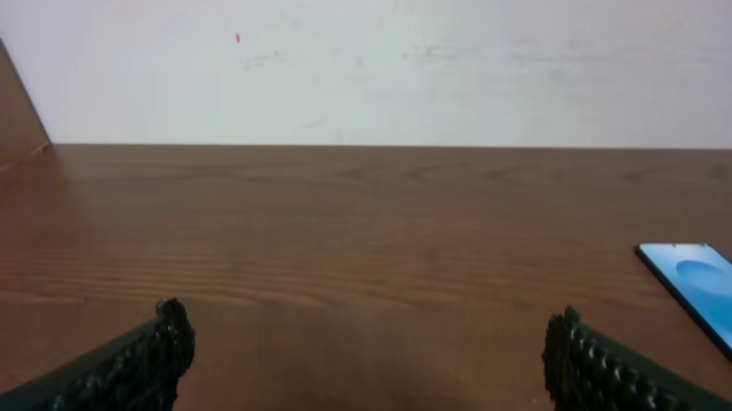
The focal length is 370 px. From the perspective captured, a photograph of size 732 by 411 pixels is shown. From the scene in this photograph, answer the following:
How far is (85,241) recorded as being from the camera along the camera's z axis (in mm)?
396

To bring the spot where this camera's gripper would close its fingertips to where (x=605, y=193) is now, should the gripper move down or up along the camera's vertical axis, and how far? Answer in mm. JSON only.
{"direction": "up", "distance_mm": 50}

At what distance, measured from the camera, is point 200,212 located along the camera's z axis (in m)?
0.444

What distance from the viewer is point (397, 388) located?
256mm

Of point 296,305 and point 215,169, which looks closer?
point 296,305

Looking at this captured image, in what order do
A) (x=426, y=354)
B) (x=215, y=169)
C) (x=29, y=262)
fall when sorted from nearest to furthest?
1. (x=426, y=354)
2. (x=29, y=262)
3. (x=215, y=169)

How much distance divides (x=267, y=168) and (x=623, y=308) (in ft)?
1.501

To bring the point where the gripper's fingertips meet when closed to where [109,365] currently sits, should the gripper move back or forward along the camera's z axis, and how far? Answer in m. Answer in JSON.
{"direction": "back", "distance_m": 0.026}

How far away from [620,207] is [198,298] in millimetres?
488

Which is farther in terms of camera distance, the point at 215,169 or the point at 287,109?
the point at 287,109

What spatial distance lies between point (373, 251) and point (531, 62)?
1.257ft

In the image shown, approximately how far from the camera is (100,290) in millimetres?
335

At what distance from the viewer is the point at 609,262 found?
1.213 feet

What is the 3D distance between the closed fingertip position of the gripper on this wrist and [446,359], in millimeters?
207

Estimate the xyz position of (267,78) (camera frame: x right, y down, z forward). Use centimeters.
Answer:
(-15.4, -19.4, 56.1)

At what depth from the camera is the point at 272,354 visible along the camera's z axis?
27.9 centimetres

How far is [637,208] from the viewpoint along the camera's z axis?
0.456 metres

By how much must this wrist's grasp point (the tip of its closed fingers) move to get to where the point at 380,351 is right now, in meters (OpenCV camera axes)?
(0.010, 0.077, 0.187)

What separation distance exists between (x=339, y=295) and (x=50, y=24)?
22.85 inches

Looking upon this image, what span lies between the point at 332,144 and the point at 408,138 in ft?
0.414

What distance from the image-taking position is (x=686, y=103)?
22.46 inches

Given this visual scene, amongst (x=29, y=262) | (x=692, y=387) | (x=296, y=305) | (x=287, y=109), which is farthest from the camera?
(x=287, y=109)

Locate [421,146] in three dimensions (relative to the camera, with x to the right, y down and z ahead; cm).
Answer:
(8.7, -9.8, 61.3)

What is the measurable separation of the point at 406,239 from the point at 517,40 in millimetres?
346

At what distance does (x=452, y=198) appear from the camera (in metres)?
0.473

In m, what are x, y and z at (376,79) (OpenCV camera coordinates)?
(0.012, -0.191, 0.560)

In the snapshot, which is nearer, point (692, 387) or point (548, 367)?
point (692, 387)
